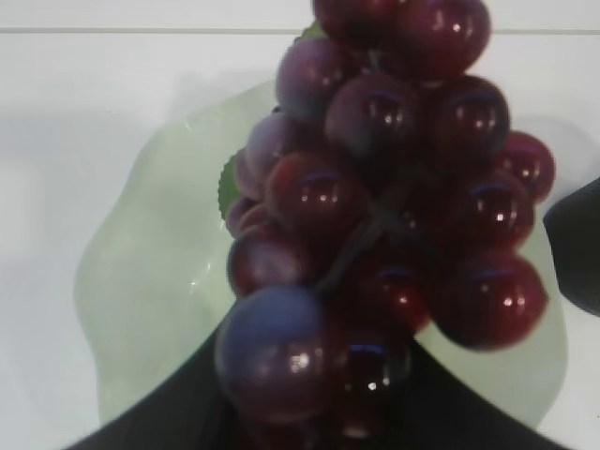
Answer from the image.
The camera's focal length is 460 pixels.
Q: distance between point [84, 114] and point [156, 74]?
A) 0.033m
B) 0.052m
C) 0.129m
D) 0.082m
B
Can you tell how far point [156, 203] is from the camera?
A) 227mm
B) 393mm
A
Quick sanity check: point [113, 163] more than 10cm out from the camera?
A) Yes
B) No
A
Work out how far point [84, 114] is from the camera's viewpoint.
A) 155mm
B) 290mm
B
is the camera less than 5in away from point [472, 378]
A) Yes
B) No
B
